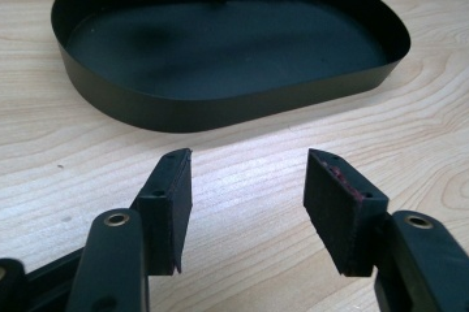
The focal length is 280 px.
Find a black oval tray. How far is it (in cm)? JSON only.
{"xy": [185, 66], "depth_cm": 21.1}
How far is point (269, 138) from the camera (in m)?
0.191
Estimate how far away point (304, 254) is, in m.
0.149
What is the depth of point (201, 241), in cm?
14.2
